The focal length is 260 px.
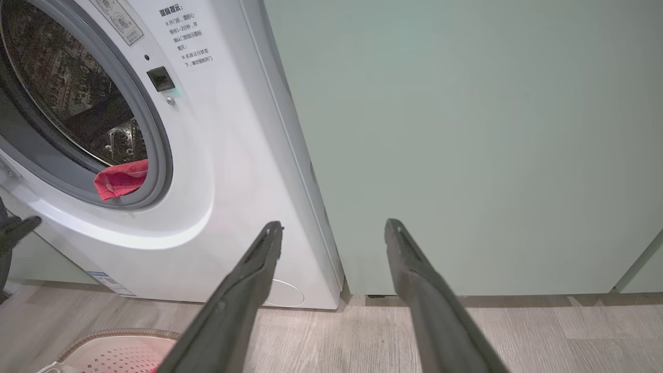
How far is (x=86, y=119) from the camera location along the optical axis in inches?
19.00

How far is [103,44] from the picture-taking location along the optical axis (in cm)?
23.8

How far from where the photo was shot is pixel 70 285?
2.537 ft

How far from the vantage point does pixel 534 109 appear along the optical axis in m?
0.216

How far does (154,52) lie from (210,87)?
0.227ft

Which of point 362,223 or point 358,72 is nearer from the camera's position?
point 358,72

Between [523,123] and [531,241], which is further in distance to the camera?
[531,241]

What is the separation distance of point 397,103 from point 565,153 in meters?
0.173

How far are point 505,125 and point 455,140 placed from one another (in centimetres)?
4.4

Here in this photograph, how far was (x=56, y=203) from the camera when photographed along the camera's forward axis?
0.432 meters

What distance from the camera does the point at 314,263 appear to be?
400 mm

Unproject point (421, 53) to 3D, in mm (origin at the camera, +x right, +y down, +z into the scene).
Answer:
(72, -108, 199)

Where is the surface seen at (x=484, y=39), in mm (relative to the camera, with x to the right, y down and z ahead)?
(116, -114, 188)

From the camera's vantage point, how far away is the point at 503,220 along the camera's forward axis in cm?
30.1

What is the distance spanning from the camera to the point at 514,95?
0.211m

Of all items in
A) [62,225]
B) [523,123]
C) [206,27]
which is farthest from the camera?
[62,225]

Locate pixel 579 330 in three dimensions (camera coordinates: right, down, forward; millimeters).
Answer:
(420, 243, 409)

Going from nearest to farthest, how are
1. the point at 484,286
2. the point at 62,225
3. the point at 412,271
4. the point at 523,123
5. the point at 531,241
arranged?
the point at 412,271 → the point at 523,123 → the point at 531,241 → the point at 484,286 → the point at 62,225

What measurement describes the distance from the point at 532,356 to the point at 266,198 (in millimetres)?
491

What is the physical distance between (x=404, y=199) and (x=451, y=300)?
23.7cm

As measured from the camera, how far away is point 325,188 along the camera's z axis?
0.989ft

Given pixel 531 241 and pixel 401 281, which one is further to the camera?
pixel 531 241

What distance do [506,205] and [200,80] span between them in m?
0.348
